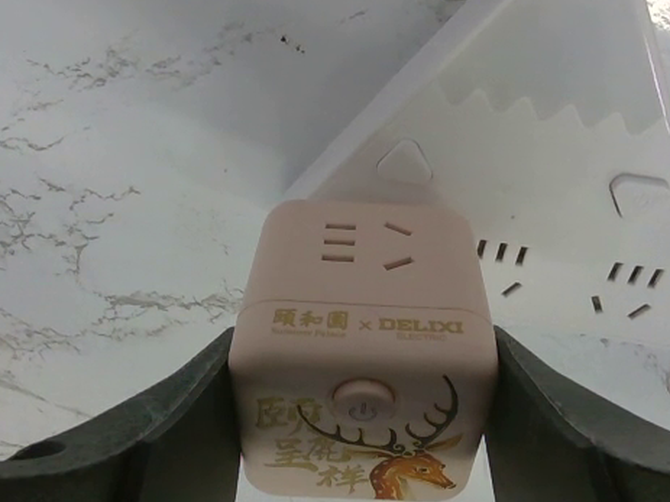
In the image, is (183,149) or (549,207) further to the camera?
(183,149)

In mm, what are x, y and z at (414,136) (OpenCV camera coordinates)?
(22, -31, 154)

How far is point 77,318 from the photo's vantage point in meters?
0.26

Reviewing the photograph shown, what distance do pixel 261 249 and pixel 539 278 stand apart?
0.09 metres

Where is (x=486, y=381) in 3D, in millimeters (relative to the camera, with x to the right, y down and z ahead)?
(31, 27, 115)

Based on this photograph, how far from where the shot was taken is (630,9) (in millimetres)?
133

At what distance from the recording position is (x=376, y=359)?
11.3cm

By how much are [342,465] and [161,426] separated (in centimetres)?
5.6

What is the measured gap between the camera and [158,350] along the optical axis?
0.850 ft

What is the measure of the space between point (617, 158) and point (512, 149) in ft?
0.10

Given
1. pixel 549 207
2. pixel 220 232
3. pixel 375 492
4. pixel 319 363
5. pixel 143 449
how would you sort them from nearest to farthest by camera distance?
pixel 143 449, pixel 319 363, pixel 375 492, pixel 549 207, pixel 220 232

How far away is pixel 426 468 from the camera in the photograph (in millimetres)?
128

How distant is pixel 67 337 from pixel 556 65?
23.4 centimetres

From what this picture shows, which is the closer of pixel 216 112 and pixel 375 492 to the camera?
pixel 375 492

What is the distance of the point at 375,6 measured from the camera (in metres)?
0.18

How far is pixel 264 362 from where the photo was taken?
11.4 cm

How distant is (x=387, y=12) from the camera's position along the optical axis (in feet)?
0.59

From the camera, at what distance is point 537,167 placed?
0.15 m

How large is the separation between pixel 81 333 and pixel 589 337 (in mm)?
220

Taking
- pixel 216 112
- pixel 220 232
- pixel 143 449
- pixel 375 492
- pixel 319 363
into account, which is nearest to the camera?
pixel 143 449

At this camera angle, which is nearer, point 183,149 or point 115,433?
point 115,433

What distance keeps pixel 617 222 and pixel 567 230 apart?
0.01m

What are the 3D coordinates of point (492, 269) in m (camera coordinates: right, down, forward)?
(0.049, 0.006, 0.174)
